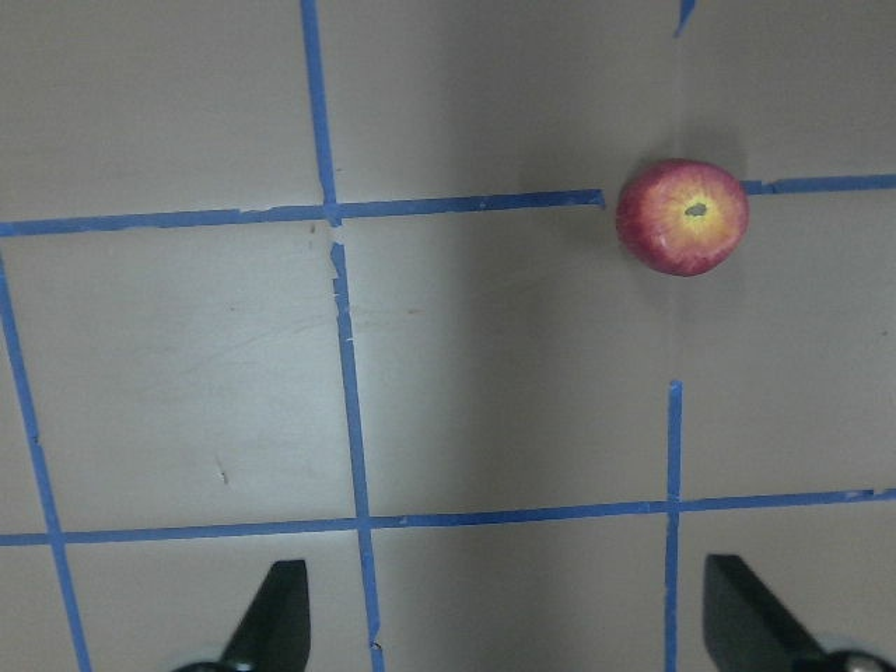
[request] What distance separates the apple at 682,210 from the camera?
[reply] 387 millimeters
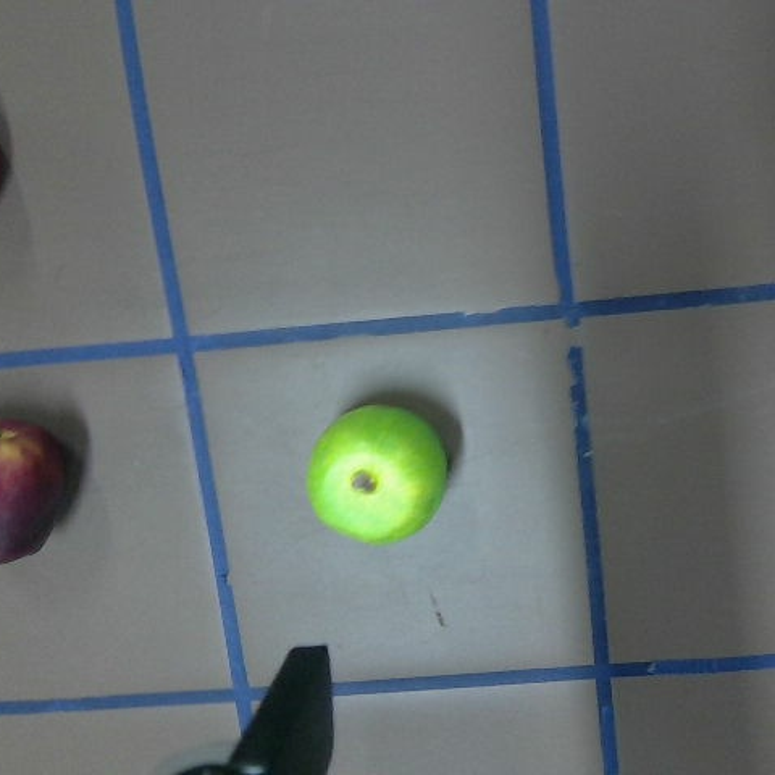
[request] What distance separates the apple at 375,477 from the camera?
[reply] 404 millimeters
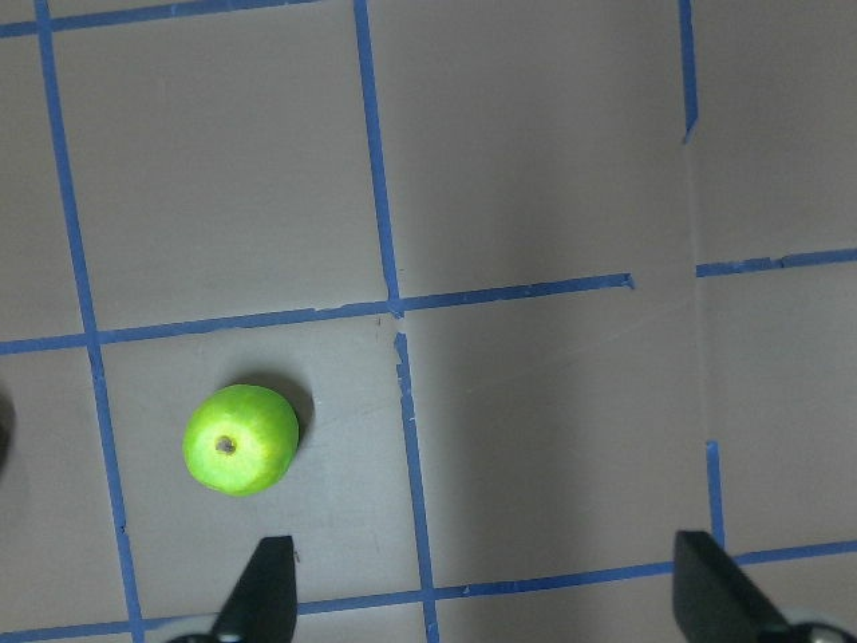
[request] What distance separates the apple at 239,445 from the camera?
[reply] 427 millimeters
